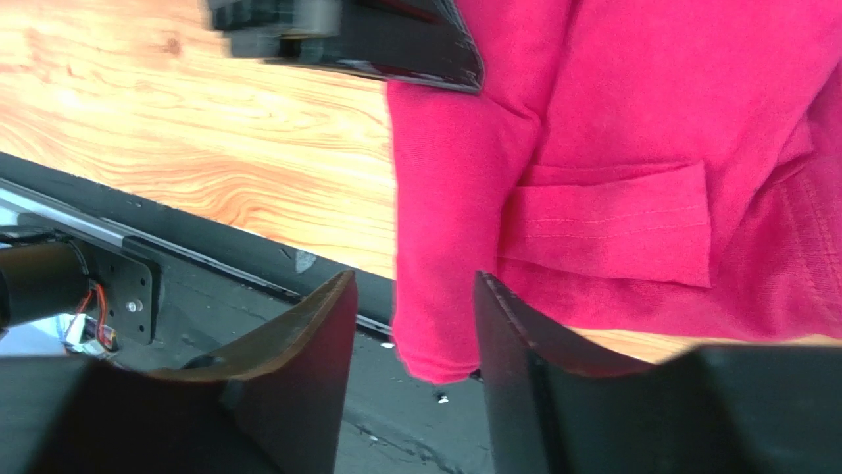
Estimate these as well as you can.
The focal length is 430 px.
The distance separating the cloth at column 623, row 182 from the fingertips is 11 cm.
